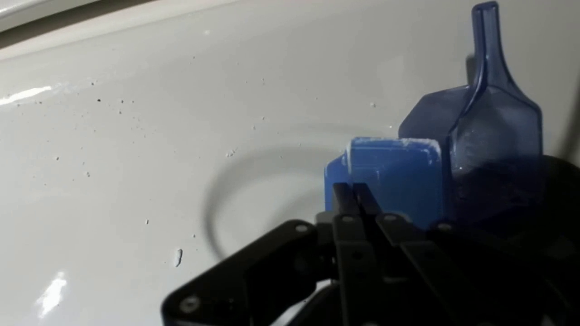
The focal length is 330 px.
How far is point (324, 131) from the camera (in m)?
0.240
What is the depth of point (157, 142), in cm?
21.7
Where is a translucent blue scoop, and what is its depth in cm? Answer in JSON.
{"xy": [498, 126], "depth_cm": 20.2}
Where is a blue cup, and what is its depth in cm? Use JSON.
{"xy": [403, 170], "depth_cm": 17.8}
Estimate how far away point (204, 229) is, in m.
0.235
